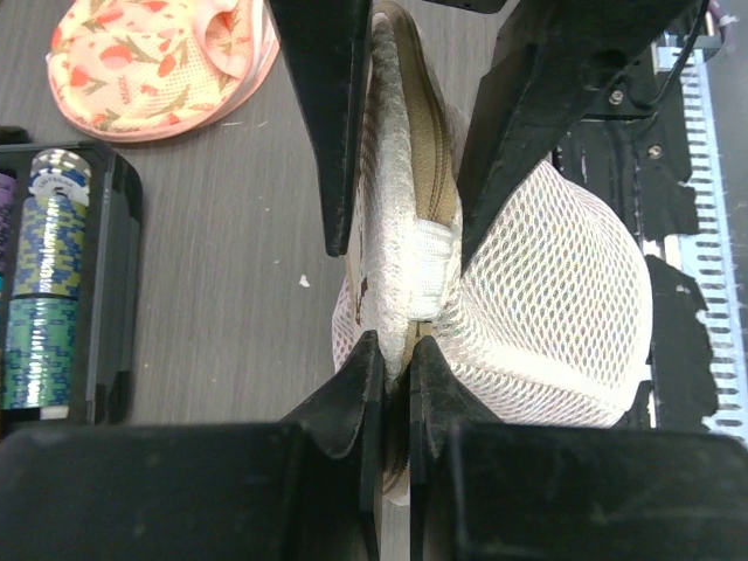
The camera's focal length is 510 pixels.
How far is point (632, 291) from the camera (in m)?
0.226
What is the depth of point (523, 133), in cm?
11.2
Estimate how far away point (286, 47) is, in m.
0.100
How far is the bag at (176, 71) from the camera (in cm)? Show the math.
Real size ≈ 18.0 cm
Opposite edges: (48, 71), (268, 71)
Apparent size = 268 - 48 = 220 px
Depth = focal length * real size / apparent size = 510 * 18.0 / 220 = 41.7 cm
